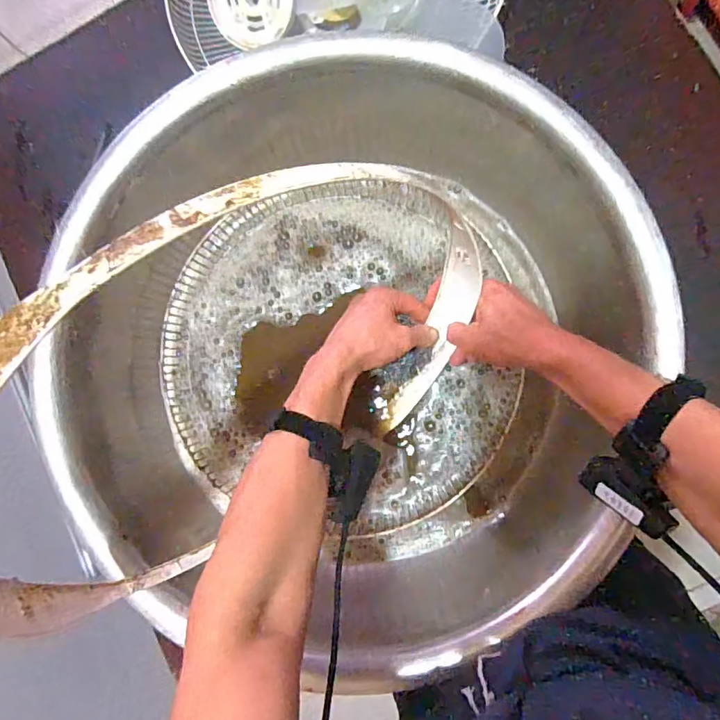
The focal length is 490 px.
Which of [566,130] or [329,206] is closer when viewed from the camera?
[566,130]

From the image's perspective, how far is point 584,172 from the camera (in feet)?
1.519

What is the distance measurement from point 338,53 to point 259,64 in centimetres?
8.1

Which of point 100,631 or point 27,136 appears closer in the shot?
point 27,136

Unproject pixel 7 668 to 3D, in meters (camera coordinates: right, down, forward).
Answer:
(-0.583, 0.512, 0.809)

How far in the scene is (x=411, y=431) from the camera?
1.956 feet

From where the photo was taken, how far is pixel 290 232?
2.061 ft

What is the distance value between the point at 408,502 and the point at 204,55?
2.078 feet

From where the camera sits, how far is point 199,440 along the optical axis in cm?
62.8

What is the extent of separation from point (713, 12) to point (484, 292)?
4.202 ft

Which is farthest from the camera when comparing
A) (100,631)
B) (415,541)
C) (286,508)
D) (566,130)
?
(100,631)

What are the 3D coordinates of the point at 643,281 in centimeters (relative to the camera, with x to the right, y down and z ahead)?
(25.6, -7.1, 44.2)

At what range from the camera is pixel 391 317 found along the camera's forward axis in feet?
1.625

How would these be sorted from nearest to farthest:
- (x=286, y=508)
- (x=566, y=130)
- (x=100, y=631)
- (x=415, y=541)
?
1. (x=286, y=508)
2. (x=566, y=130)
3. (x=415, y=541)
4. (x=100, y=631)

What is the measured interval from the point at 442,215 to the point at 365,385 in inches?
9.05

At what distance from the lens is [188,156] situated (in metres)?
0.562

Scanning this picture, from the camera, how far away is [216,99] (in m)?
0.516

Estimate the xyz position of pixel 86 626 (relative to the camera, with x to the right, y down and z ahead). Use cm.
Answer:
(-52.2, 50.9, 93.3)

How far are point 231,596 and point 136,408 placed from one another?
400mm

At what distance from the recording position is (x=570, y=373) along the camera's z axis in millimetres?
401

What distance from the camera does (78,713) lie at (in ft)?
2.869

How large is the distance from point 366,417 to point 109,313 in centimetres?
34.4

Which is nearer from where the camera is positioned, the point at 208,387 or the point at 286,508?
the point at 286,508
